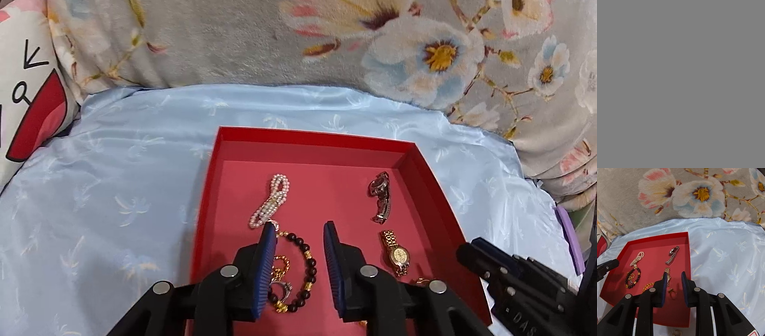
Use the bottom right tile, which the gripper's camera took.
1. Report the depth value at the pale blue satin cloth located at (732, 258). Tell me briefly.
Roughly 0.187m.
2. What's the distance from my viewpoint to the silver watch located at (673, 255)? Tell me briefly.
Roughly 0.233m from the viewpoint.
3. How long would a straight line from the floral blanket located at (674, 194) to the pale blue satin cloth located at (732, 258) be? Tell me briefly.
Best guess: 0.298m.
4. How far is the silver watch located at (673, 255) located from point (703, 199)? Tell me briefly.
Estimated: 0.246m.
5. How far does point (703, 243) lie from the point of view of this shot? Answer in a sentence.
It's 0.243m away.
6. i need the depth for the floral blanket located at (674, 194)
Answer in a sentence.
I'd say 0.250m.
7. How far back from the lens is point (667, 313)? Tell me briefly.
Roughly 0.130m.
